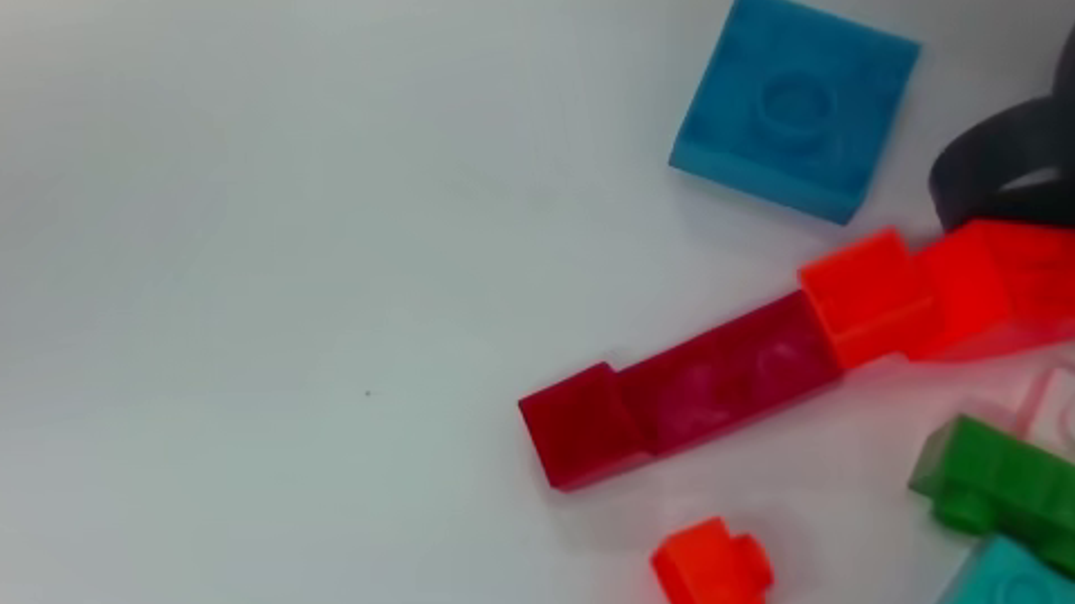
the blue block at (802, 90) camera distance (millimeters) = 231
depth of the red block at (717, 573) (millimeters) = 207
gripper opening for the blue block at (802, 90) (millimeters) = 31
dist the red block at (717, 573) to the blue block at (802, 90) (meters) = 0.085
